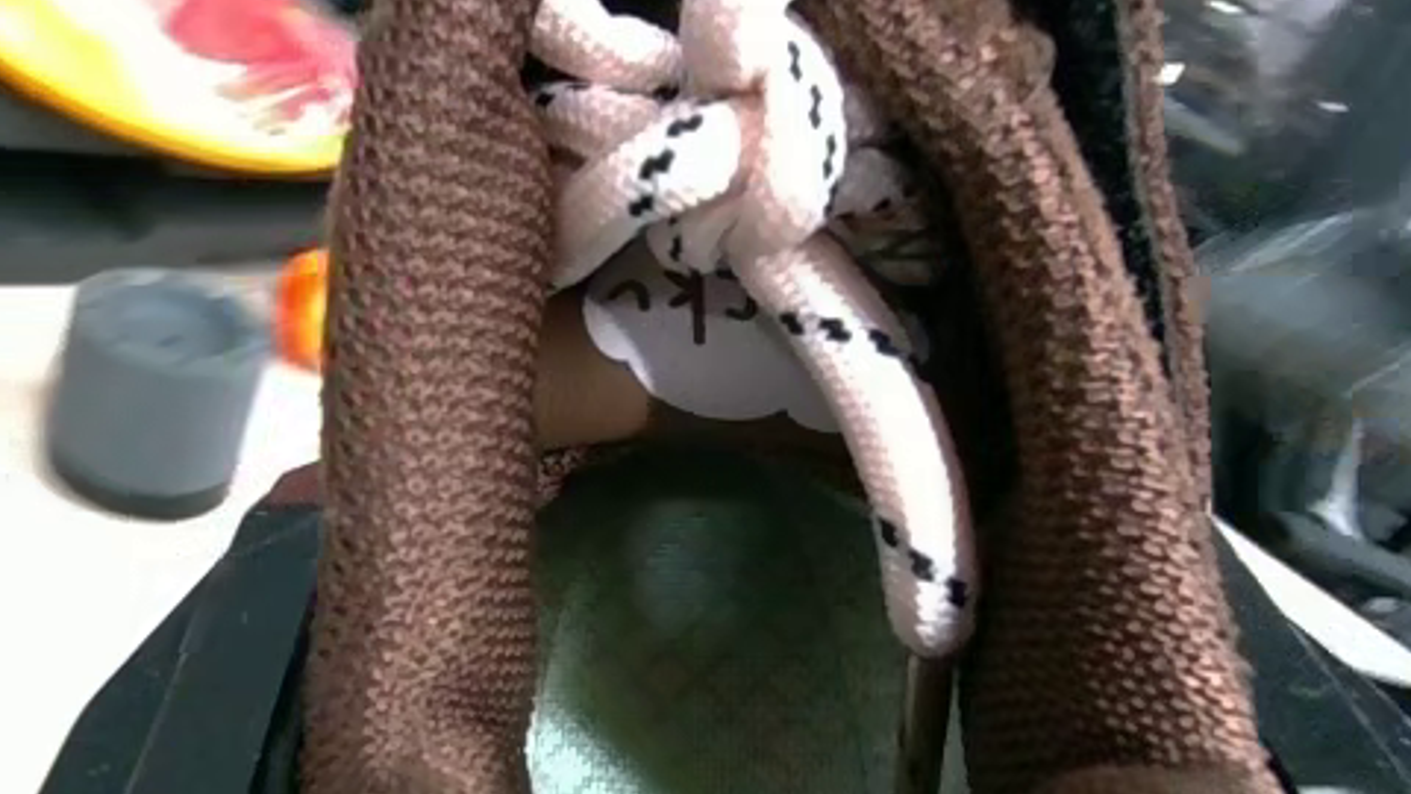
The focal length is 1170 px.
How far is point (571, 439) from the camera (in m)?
0.086
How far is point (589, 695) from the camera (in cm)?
9.4
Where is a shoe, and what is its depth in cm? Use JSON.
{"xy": [562, 771], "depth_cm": 9.1}
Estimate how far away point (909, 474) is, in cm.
6.4
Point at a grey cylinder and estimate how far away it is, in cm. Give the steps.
Pixel: (166, 351)
Opposite edges: (61, 367), (247, 421)
Size in the image = sqrt((247 - 61)**2 + (421 - 367)**2) = 194 px
Real size ~ 5.8 cm
Depth = focal length * real size / size in the image = 1170 * 5.8 / 194 = 35.0 cm
